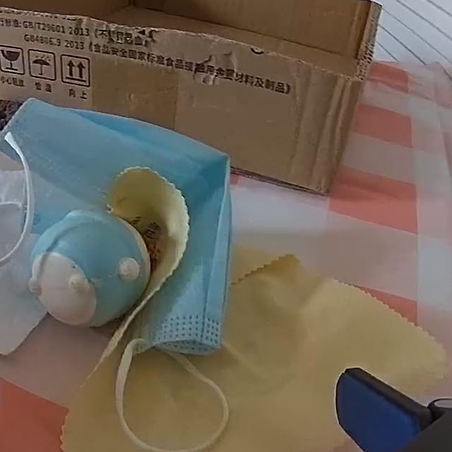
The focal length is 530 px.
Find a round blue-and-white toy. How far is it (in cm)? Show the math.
Pixel: (89, 261)
Opposite edges: (43, 305), (135, 230)
Size in the image = √((135 − 43)² + (305 − 230)²) = 119 px
Real size ≈ 4.7 cm
Depth = focal length × real size ÷ size in the image = 530 × 4.7 ÷ 119 = 20.9 cm
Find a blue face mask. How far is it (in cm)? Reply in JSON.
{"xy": [73, 152], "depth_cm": 20.5}
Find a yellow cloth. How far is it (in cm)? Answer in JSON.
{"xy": [298, 328], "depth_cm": 21.6}
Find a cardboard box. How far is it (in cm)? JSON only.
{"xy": [247, 62], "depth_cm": 26.4}
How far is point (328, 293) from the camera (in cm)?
22.3
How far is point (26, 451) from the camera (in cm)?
17.2
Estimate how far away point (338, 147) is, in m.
0.274
